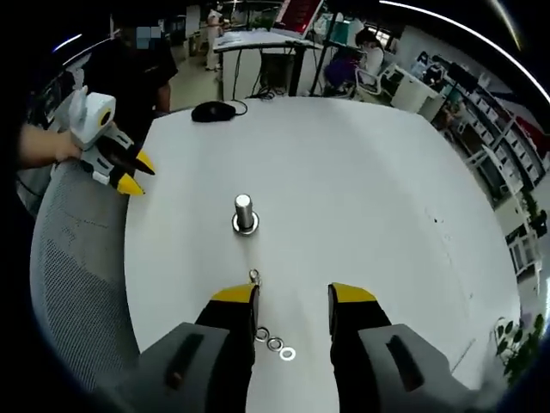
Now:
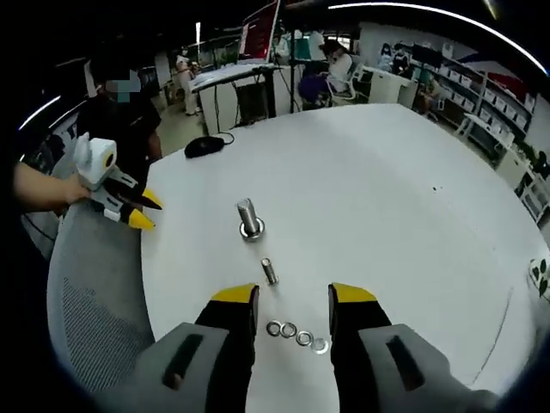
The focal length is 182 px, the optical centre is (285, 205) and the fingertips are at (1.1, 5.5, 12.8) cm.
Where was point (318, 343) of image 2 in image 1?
[285, 350]
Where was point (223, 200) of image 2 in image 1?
[222, 179]
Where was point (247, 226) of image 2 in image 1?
[241, 221]
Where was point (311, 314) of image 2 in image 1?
[287, 320]
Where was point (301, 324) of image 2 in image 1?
[275, 330]
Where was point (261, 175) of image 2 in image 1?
[267, 160]
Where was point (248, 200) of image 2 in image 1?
[247, 197]
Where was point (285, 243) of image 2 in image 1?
[277, 241]
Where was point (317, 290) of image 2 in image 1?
[299, 295]
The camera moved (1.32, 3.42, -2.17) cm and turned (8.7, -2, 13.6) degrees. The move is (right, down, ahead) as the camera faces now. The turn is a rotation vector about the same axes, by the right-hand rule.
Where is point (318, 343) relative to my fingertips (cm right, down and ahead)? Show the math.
Match in image 1: (285, 350)
Lens distortion: too large to triangulate
Depth by eye: about 15.9 cm
Right of the camera: about 3.7 cm
Down from the camera: about 15.5 cm
From the fingertips = (right, down, depth) - fingertips = (3.7, 15.5, 15.9) - (1.1, 5.5, 12.8) = (2.6, 10.0, 3.1) cm
Would the fingertips close on that exact spot? no
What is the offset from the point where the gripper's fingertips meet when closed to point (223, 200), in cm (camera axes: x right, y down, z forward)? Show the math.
Match in image 1: (222, 179)
Lens distortion: small
With the camera's turn undone = (222, 179) rotated by (-8.7, 2, -13.6) degrees = (228, 221)
Disparity in y = 221 - 200 = 21 px
Pixels from centre = 221 - 205 = 16 px
Depth = (focal length * move down - pixels from centre * move ahead) / disparity = (182 * 3.42 - 16 * (-2.17)) / 21 = (622.44 - (-34.72)) / 21 = 657.16 / 21 = 31.3 cm
Right of the camera: about -11.0 cm
Down from the camera: about -0.9 cm
From the fingertips = (right, down, depth) - fingertips = (-11.0, -0.9, 31.3) - (1.1, 5.5, 12.8) = (-12.1, -6.4, 18.5) cm
Would the fingertips close on that exact spot? no
